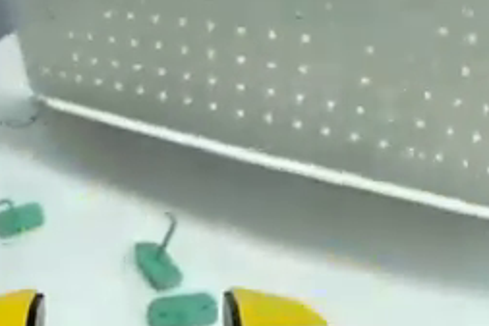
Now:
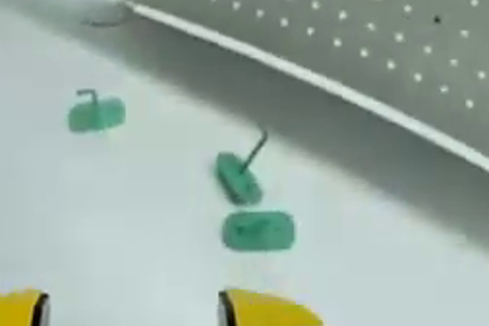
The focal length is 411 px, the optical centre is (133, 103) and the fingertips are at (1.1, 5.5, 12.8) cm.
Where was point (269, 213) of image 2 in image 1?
[190, 295]
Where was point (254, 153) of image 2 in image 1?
[166, 240]
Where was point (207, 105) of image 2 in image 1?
[123, 195]
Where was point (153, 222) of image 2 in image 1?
[80, 317]
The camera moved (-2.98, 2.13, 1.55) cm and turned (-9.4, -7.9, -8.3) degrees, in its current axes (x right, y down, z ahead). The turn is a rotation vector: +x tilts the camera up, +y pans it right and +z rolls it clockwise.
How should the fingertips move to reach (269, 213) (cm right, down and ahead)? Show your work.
In image 1: (190, 295)
Lens distortion: too large to triangulate
Depth ≈ 24.0 cm
Right of the camera ≈ 8.5 cm
Down from the camera ≈ 6.9 cm
From the fingertips = (right, down, depth) − fingertips = (8.5, 6.9, 24.0) − (1.1, 5.5, 12.8) = (7.4, 1.4, 11.2) cm
Between the fingers? no
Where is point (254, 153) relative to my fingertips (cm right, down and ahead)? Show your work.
In image 1: (166, 240)
Lens distortion: too large to triangulate
Depth ≈ 27.4 cm
Right of the camera ≈ 8.4 cm
Down from the camera ≈ 3.5 cm
From the fingertips = (right, down, depth) − fingertips = (8.4, 3.5, 27.4) − (1.1, 5.5, 12.8) = (7.3, -2.0, 14.6) cm
Between the fingers? no
